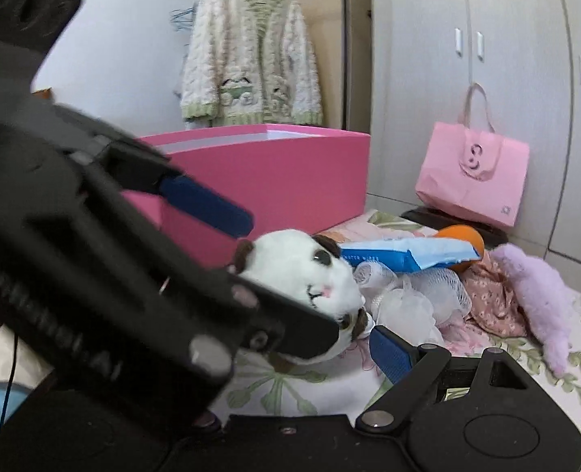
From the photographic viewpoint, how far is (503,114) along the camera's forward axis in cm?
70.0

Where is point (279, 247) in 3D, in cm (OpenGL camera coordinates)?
(-0.5, -0.5, -14.7)

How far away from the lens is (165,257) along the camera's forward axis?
0.064m

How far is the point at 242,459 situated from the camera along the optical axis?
43mm

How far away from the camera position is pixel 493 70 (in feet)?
2.198

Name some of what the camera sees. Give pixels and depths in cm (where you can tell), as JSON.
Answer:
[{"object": "floral cloth", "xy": [490, 300], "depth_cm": 18.5}, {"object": "panda plush", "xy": [303, 271], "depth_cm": 13.9}, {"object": "white mesh sponge", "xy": [412, 295]}]

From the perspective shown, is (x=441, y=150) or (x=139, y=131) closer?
(x=441, y=150)

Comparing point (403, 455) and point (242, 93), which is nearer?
point (403, 455)

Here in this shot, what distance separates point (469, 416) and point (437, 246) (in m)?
0.146

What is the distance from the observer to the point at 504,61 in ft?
2.076

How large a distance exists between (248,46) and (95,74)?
0.807 m

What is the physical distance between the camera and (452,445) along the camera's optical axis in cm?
4.1

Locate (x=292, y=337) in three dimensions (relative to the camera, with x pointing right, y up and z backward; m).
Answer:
(0.001, -0.034, -0.097)

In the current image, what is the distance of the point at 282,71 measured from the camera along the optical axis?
1077 millimetres

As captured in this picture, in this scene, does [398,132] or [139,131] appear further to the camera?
[139,131]

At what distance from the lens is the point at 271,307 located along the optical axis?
0.090m

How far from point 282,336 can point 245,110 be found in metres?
1.042

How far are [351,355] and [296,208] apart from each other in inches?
6.66
